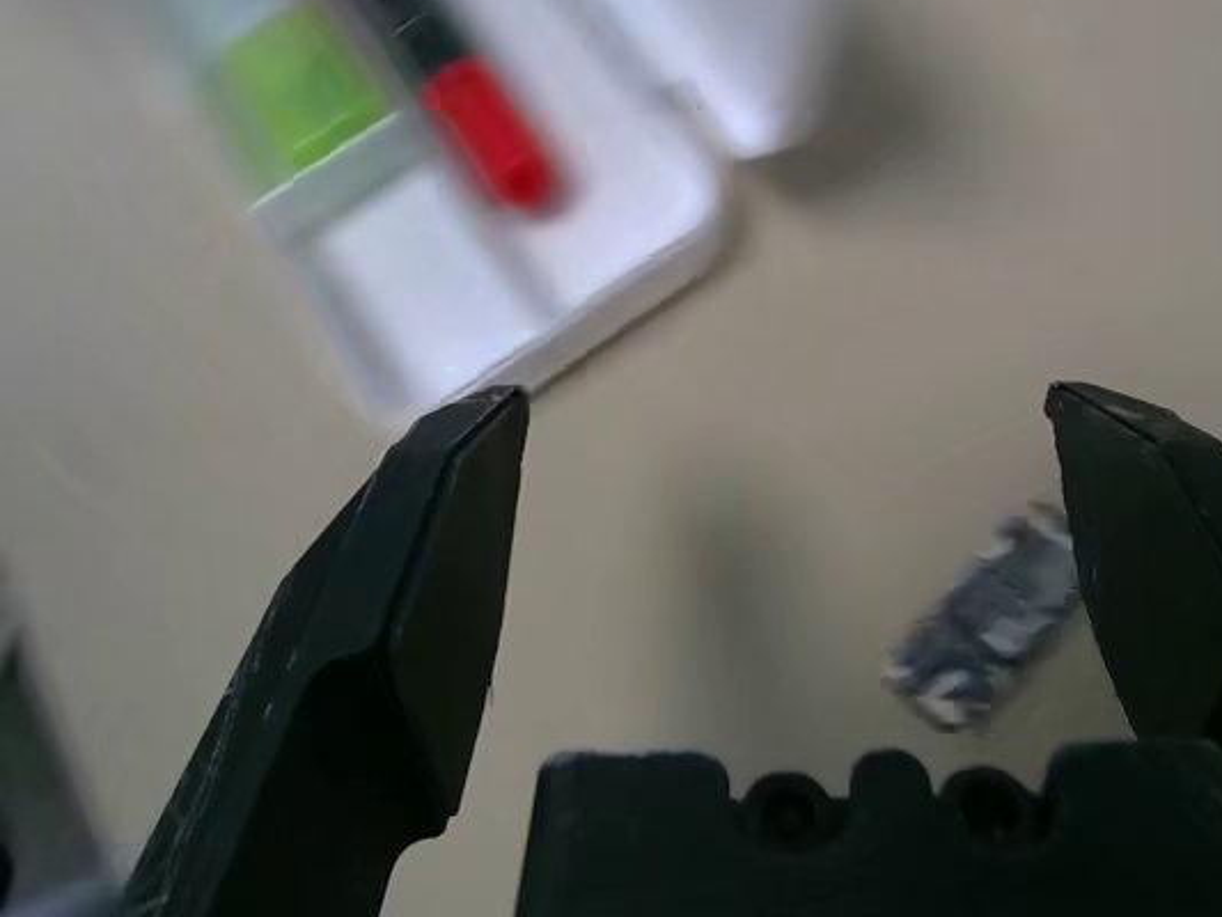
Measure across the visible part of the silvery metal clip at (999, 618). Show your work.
True size: about 1.8 cm
Endpoints: (955, 583), (1041, 652)
Size in the image = sqrt((1041 - 955)^2 + (652 - 583)^2) = 110 px
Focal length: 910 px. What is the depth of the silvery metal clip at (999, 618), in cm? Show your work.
Distance from the camera = focal length * true size / size in the image = 910 * 1.8 / 110 = 14.9 cm
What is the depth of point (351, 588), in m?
0.079
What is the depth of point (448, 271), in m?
0.188
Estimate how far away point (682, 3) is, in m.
0.174
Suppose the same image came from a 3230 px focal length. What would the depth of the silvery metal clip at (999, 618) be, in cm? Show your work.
Distance from the camera = focal length * true size / size in the image = 3230 * 1.8 / 110 = 52.9 cm
